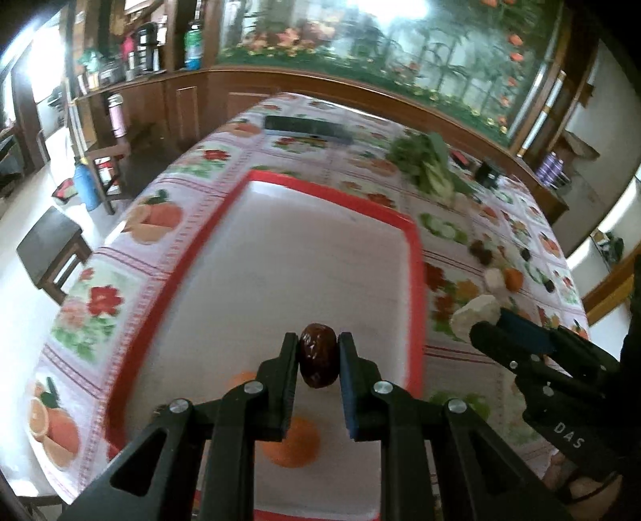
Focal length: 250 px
Say how far pixel column 288, row 410 is from pixel column 270, row 410. I need it in cm.
About 0.7 cm, straight-line.
Check whether pixel column 282, row 280 lies at a greater depth than pixel column 288, row 410.
Yes.
How far from pixel column 486, row 183 is pixel column 238, row 204 in cm?
approx 54.8 cm
What's the z-distance of pixel column 486, row 183 from the camera in cm?
45.6 cm or so.
Depth of pixel column 510, row 299 from the viewer in cm?
27.1 cm, roughly.
Report the point-to-point distance between pixel column 510, row 299 and pixel column 315, row 214. I need it in cm.
I'd say 29.7 cm.
Checking: how far is pixel column 315, row 214 from my camera right now in cm?
Depth: 27.2 cm.
Please identify which of pixel column 270, row 410 and pixel column 238, row 204 is nearest the camera.
That's pixel column 270, row 410.
